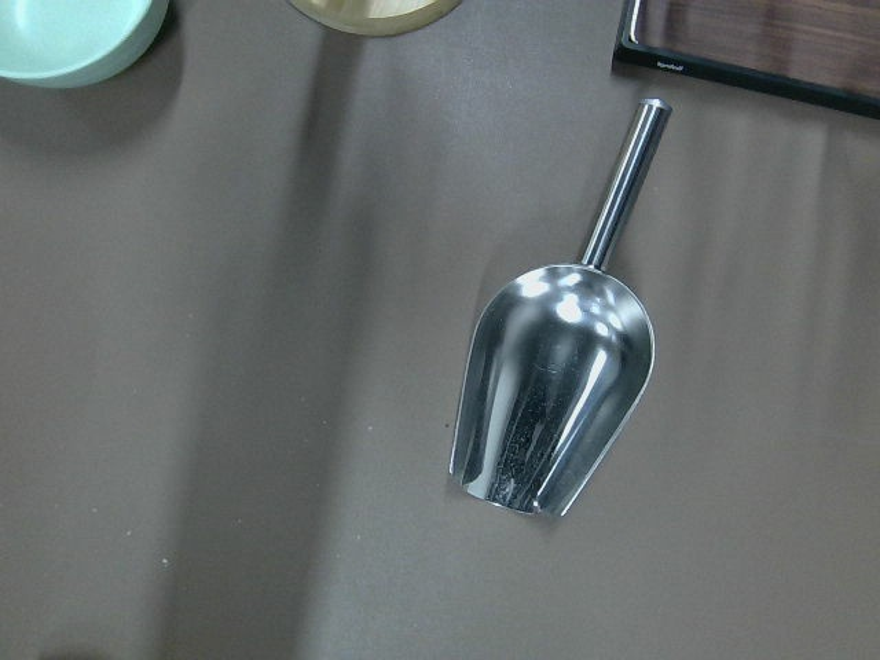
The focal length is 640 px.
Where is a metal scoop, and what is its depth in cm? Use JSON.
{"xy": [560, 360], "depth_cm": 35.6}
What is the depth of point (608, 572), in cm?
37.7
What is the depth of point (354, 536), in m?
0.375
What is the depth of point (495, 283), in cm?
38.4
